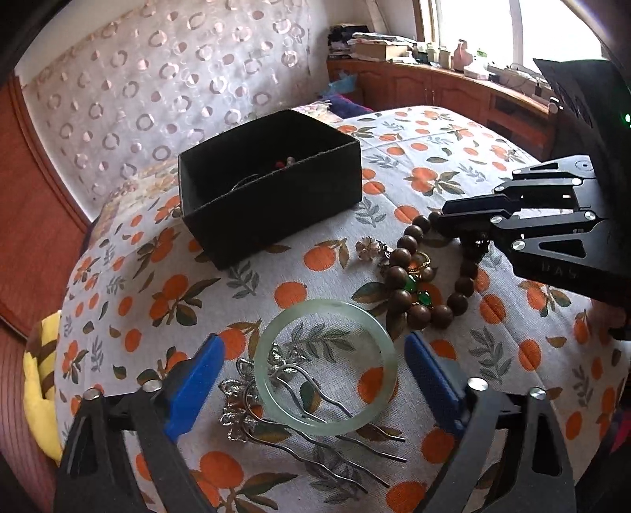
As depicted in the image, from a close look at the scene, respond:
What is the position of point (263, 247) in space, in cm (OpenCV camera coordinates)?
(-3.9, -1.6, 17.7)

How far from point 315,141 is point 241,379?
20.1cm

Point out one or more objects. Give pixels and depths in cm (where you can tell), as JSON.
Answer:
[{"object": "pale green jade bangle", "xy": [325, 367]}, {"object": "cluttered wooden sideboard", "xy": [434, 87], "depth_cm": 99.4}, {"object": "black open box", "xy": [272, 186], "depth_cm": 14.4}, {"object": "brown wooden bead bracelet", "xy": [418, 276]}, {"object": "yellow plush toy", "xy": [38, 379]}]

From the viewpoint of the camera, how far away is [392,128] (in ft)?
0.93

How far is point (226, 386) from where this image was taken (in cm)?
12.3

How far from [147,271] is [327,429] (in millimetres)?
204

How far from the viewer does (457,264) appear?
0.479ft

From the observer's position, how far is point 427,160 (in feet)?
0.74

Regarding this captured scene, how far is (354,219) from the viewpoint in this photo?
0.18 m

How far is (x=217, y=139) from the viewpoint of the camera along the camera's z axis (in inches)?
8.16

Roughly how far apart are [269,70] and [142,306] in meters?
2.11

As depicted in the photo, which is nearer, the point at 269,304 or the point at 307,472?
the point at 307,472

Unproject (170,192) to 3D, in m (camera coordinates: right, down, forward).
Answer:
(-0.191, -0.101, 0.269)

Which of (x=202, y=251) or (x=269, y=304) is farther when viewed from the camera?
(x=202, y=251)

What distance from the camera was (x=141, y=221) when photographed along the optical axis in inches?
9.75

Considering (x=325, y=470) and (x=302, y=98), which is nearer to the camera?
(x=325, y=470)

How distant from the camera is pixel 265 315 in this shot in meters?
0.15

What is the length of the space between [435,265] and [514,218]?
6.3cm
